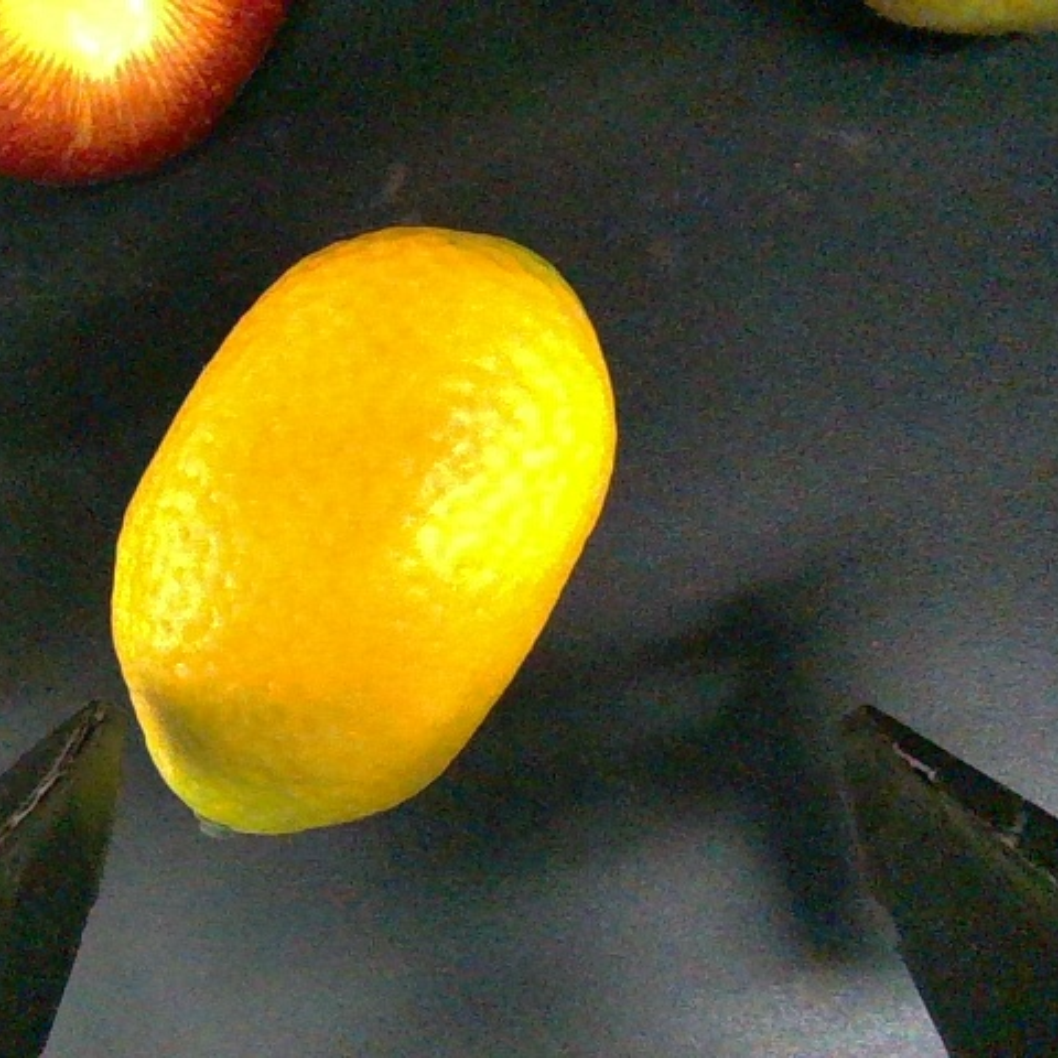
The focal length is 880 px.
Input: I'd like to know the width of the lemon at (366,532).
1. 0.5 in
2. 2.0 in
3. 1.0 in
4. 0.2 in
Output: 2.
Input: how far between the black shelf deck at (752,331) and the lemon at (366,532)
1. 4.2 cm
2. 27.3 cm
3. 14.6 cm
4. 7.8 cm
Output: 4.
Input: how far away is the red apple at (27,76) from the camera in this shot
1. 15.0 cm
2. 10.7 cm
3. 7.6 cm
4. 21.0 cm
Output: 2.
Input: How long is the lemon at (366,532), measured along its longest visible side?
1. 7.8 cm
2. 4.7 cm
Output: 1.
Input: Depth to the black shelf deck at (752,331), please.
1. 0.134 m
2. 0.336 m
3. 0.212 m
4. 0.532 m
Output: 1.
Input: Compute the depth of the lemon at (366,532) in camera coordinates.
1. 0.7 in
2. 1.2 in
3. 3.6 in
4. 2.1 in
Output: 3.
